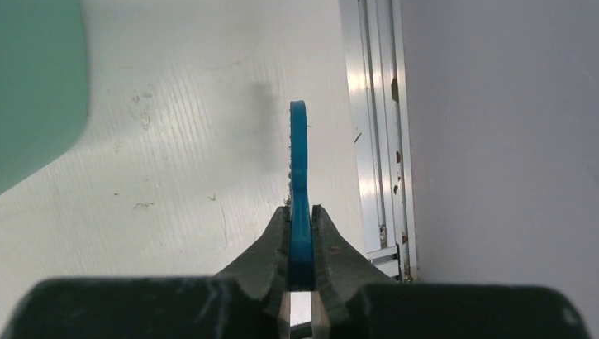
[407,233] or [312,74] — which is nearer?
[312,74]

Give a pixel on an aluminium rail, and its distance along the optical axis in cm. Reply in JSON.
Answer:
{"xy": [376, 136], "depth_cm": 38.1}

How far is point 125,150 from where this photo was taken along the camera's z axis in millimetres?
304

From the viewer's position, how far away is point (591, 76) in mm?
198

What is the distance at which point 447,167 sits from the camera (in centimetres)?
35.3

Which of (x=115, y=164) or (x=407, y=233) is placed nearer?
(x=115, y=164)

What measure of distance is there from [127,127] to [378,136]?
0.245 meters

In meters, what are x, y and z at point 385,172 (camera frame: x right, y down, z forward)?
(0.095, 0.003, 0.394)

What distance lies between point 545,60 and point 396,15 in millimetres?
178

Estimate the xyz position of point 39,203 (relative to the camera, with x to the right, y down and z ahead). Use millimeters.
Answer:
(-220, 29, 301)

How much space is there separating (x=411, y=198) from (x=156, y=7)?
0.330 metres

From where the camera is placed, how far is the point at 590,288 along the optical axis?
0.228 metres

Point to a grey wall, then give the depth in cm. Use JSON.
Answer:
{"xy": [533, 136], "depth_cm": 24.5}

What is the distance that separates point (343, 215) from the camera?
36.1cm

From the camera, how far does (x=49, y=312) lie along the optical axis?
1.26 inches

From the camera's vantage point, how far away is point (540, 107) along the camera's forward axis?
235 millimetres

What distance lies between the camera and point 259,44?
0.305m

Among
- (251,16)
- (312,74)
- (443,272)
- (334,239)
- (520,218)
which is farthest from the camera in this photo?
(443,272)

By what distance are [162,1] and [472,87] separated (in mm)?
262
